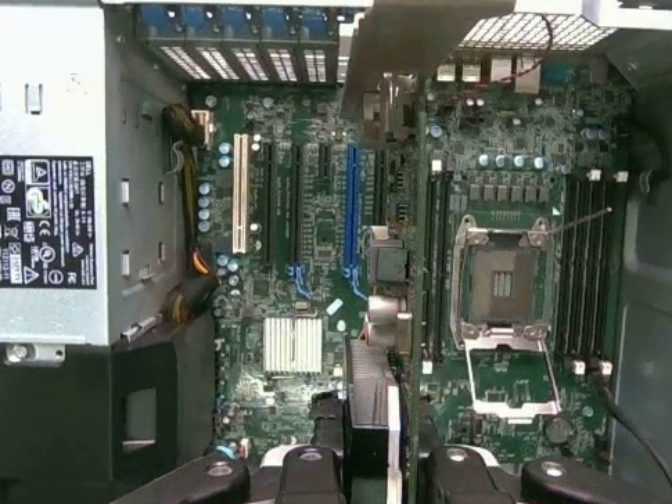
distance from camera to the surface at (11,39)? Answer in inches. Digits only.
Answer: 10.1
distance from camera to the surface at (584,211)? Answer in inches. Digits only.
Answer: 16.0
distance from camera to the surface at (563,344)? Answer in inches. Digits only.
Answer: 16.3
distance from camera to the surface at (81,227)? Answer in inches. Digits only.
Answer: 10.4
distance from camera to the surface at (171,119)? Answer in inches. Digits only.
Answer: 13.2
distance from camera to the surface at (604,126)? Answer in inches. Digits only.
Answer: 15.9
